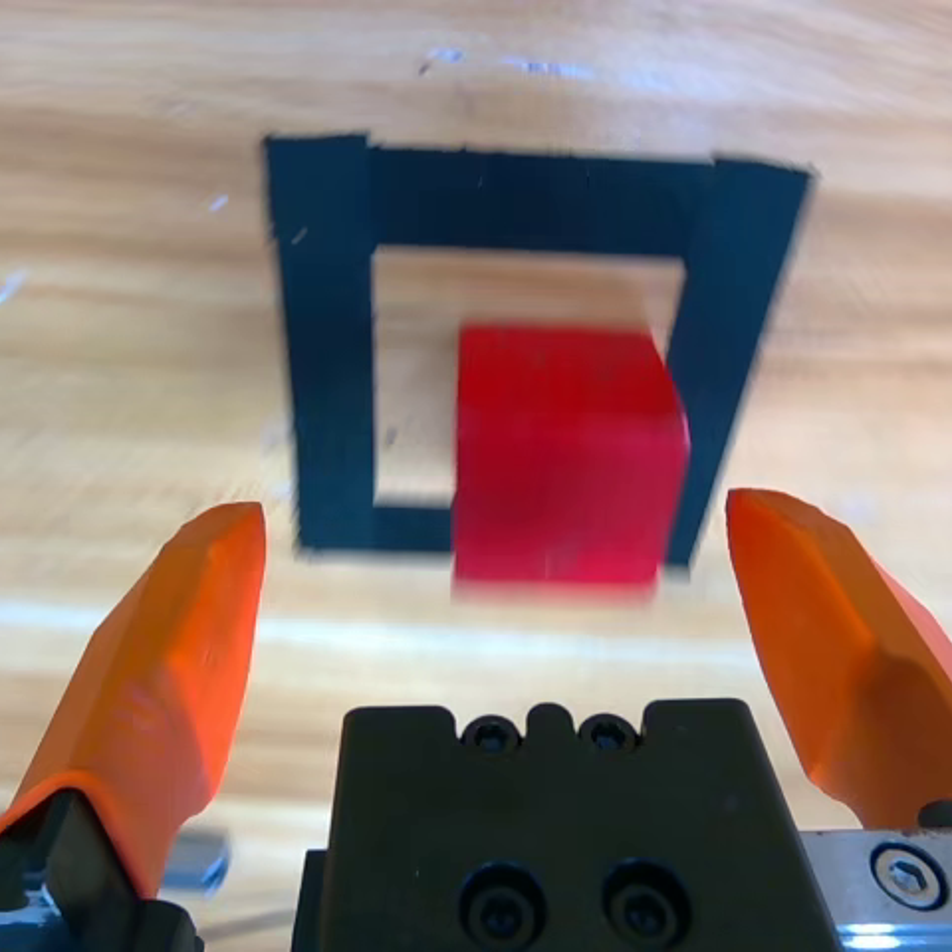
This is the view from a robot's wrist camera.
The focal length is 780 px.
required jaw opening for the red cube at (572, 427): 3.9cm.
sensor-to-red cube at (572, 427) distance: 13.2cm.
